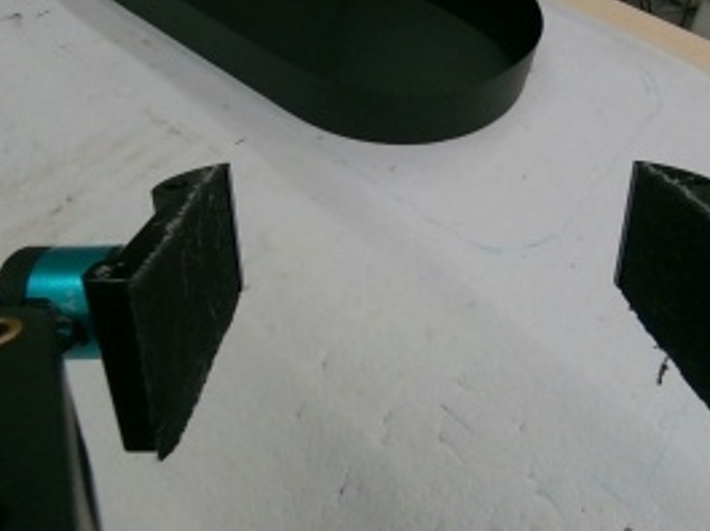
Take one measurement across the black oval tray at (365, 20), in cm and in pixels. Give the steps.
Actual span ≈ 20.4 cm
Edges: (156, 26), (539, 26)
Span in the image = 539 − 156 = 383 px
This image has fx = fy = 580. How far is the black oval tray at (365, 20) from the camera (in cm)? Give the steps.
Depth = focal length × actual span ÷ span in the image = 580 × 20.4 ÷ 383 = 30.9 cm
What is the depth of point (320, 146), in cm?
26.9
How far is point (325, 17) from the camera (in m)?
0.335
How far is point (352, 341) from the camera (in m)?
0.207
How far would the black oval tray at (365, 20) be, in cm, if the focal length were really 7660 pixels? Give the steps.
Depth = focal length × actual span ÷ span in the image = 7660 × 20.4 ÷ 383 = 408.0 cm
